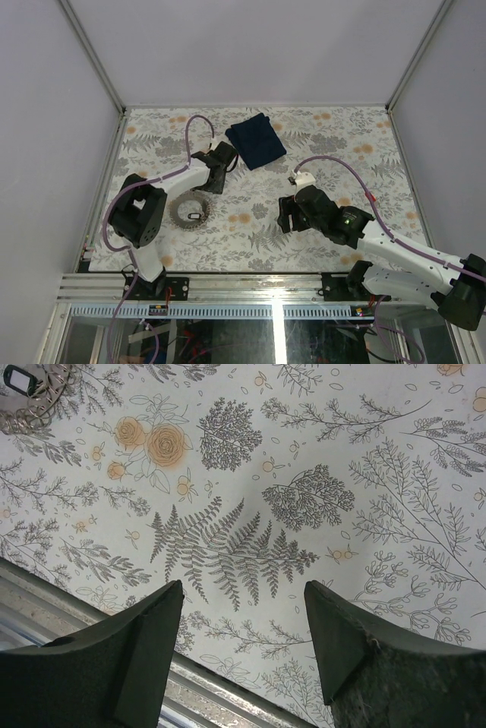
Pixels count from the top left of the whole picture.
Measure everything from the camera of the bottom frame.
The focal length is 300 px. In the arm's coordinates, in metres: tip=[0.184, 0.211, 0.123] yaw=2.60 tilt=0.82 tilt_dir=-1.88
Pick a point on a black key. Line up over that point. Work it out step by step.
Black key: pixel (20, 379)
Going straight down, the gripper lands at: (277, 559)
Offset right in the picture ≈ -0.262 m
Offset up in the picture ≈ 0.178 m
Picture right, in the arm's axes = (cos(yaw), sin(yaw)) = (cos(2.60), sin(2.60)) = (-0.857, 0.516)
Picture up, in the arm's axes = (-sin(yaw), cos(yaw)) = (-0.516, -0.857)
Move = offset right * picture right + offset up * picture up = -0.262 * (-0.857, 0.516) + 0.178 * (-0.516, -0.857) = (0.133, -0.288) m
Target = tip + move = (0.184, 0.211) + (0.133, -0.288) = (0.317, -0.077) m
Distance to move = sqrt(0.133^2 + (-0.288)^2) = 0.317 m
Lined up before the move (within 0.02 m)? 0.317 >= 0.02, so no
